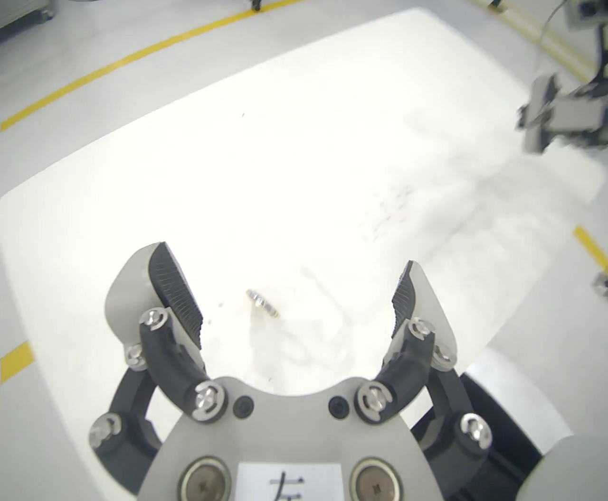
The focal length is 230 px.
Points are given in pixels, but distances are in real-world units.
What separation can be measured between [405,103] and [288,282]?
0.388 meters

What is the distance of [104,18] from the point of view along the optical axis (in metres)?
1.528

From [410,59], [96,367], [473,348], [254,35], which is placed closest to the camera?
[96,367]

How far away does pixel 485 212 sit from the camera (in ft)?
1.134

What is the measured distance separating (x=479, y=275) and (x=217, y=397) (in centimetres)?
38.7

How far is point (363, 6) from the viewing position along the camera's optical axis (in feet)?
5.464

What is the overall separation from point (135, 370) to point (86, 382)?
0.931ft

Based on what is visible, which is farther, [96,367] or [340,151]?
[340,151]

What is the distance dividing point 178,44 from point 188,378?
6.927 ft

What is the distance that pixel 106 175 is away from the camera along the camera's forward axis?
12.88 inches

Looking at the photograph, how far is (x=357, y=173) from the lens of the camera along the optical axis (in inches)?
13.67

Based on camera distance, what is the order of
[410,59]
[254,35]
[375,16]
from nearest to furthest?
[410,59] < [254,35] < [375,16]

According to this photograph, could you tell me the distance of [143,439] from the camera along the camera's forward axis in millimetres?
63

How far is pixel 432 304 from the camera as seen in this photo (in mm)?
96

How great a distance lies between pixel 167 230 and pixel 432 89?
536mm

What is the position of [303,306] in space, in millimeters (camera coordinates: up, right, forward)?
(-71, 10, 290)

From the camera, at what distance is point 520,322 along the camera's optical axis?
0.305m

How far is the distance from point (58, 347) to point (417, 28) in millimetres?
880

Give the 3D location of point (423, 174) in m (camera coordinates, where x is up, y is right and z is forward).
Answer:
(0.123, 0.205, 0.356)

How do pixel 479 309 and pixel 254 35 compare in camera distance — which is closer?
pixel 479 309

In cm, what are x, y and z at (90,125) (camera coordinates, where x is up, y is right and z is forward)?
(72.1, -117.8, 121.4)

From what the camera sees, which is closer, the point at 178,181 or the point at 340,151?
the point at 178,181

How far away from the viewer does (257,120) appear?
0.368 meters
